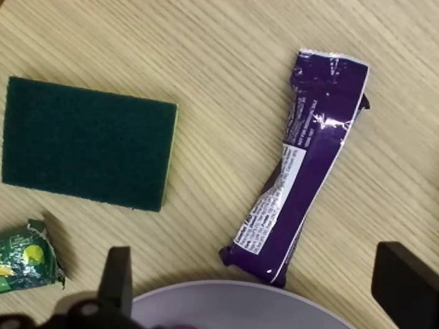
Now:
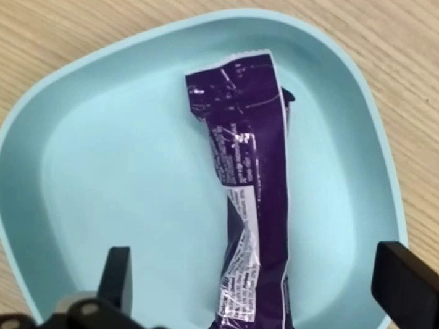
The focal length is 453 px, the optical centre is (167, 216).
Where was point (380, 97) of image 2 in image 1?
out of view
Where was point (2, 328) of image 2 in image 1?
on the gripper
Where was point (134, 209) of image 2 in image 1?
out of view
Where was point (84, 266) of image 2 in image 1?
out of view
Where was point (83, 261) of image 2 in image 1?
out of view
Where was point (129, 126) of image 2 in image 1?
out of view
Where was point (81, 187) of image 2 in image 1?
out of view
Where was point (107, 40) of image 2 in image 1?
out of view
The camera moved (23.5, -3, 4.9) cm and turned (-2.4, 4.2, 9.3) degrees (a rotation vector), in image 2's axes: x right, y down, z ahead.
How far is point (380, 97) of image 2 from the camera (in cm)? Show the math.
Match in image 1: out of view, so can't triangulate
Depth by eye ≈ 22.2 cm
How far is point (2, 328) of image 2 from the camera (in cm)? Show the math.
Match in image 1: it moves with the camera, so can't triangulate
Depth by eye ≈ 10.6 cm
